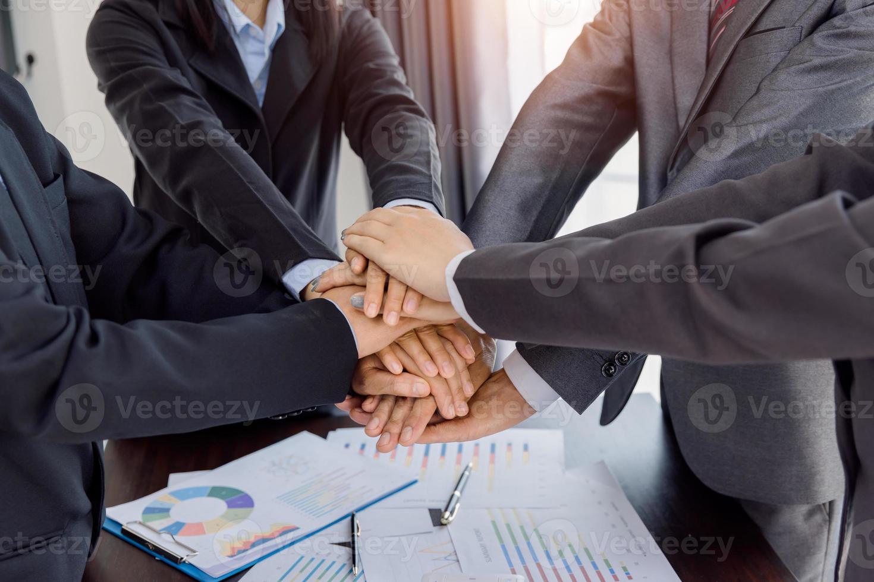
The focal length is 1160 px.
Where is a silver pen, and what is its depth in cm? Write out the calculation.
Pixel: (456, 496)
Endpoints: (443, 524), (471, 462)
Size in the image = sqrt((471 - 443)**2 + (524 - 462)**2) = 68 px
Real size ~ 8.3 cm
Distance from the camera = focal length * real size / size in the image = 1160 * 8.3 / 68 = 141.6 cm
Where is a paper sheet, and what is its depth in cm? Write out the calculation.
Pixel: (490, 477)
Endpoints: (327, 440), (562, 472)
Size in the image = sqrt((562 - 327)**2 + (472 - 440)**2) = 237 px
Real size ~ 31.0 cm
Distance from the camera = focal length * real size / size in the image = 1160 * 31.0 / 237 = 151.7 cm
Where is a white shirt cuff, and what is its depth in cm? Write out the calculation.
Pixel: (455, 292)
Endpoints: (452, 259), (478, 332)
Size in the image = sqrt((478 - 452)**2 + (332 - 259)**2) = 77 px
Real size ~ 9.0 cm
Distance from the camera = focal length * real size / size in the image = 1160 * 9.0 / 77 = 135.6 cm
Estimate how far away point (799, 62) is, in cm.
148.9
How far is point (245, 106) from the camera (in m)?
1.952
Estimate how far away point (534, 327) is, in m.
1.252
